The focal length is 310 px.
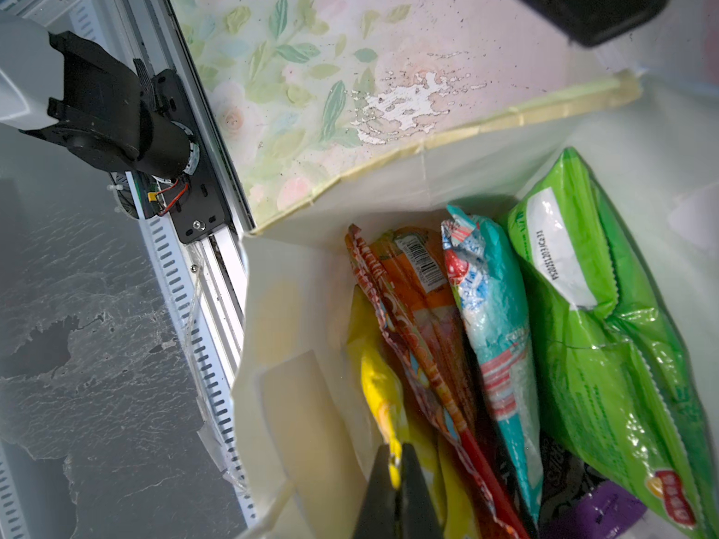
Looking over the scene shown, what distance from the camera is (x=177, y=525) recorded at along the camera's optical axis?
39.5 cm

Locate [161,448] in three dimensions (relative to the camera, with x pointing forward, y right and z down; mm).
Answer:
(406, -245, 209)

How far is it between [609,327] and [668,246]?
41 mm

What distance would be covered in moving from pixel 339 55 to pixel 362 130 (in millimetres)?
88

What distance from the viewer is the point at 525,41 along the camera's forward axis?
0.316 metres

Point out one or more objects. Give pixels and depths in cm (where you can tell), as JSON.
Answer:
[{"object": "yellow packet", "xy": [375, 385]}, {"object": "green packet", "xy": [613, 352], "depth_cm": 13.3}]

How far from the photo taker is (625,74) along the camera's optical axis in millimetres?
71

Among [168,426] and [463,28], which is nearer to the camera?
[463,28]

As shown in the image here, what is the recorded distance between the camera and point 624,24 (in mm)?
58

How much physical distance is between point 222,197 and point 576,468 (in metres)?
0.424

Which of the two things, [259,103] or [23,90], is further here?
[259,103]

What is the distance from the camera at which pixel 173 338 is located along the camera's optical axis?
41.0 centimetres

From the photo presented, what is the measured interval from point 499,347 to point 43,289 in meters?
0.590

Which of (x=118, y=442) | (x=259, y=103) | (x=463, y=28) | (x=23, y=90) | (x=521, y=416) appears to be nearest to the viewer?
(x=521, y=416)

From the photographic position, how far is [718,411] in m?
0.120

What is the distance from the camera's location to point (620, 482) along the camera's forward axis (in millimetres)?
138

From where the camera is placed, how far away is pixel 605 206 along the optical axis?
0.124 m

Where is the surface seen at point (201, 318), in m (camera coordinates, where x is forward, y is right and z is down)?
(0.401, -0.191, 0.057)
